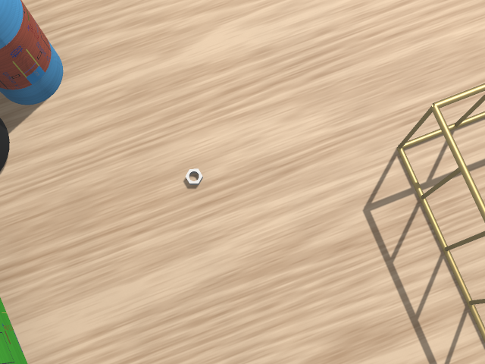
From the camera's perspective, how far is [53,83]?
602mm

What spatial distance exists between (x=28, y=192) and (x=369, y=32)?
1.093 ft

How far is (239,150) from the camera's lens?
604mm

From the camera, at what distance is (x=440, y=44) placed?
625 millimetres

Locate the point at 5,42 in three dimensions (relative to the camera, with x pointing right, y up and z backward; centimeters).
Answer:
(-17.0, 10.0, -50.0)

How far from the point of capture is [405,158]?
0.596m

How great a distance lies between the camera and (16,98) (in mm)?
599

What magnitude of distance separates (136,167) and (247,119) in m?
0.106

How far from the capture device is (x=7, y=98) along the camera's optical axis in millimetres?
614

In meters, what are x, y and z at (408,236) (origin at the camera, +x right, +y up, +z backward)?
(0.141, -0.046, -0.588)

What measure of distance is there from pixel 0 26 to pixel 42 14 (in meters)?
0.158

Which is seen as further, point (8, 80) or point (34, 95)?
point (34, 95)

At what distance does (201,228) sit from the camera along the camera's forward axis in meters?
0.590

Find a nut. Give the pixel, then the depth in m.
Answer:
[190, 173], 0.595 m

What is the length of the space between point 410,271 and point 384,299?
32 millimetres

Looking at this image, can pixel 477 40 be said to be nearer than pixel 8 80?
No

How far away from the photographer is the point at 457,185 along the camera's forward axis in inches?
23.52
